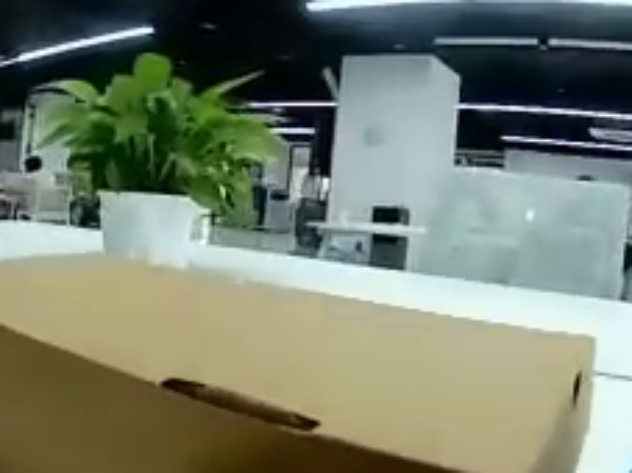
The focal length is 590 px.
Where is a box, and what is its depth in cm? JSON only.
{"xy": [352, 457], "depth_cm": 9.5}
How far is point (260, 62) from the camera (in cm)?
525.0
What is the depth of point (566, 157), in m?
5.087
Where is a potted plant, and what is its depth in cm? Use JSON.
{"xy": [165, 151], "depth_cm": 80.2}
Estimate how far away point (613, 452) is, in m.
0.328
